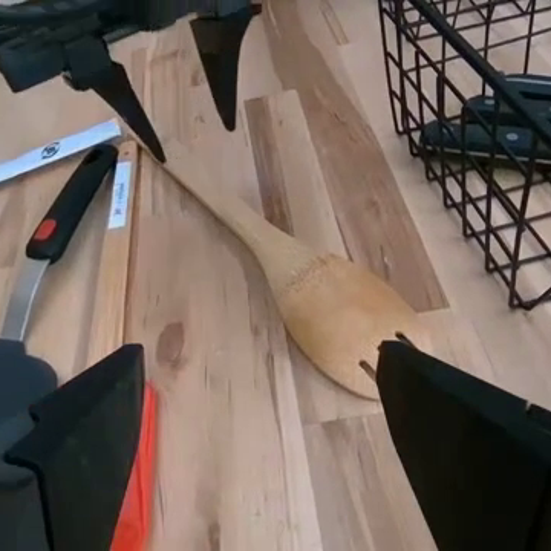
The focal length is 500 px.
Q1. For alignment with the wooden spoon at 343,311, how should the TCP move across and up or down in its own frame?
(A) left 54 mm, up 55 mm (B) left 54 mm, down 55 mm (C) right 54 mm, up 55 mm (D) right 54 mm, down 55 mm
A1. (D) right 54 mm, down 55 mm

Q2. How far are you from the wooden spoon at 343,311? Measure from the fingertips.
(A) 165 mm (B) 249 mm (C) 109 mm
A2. (A) 165 mm

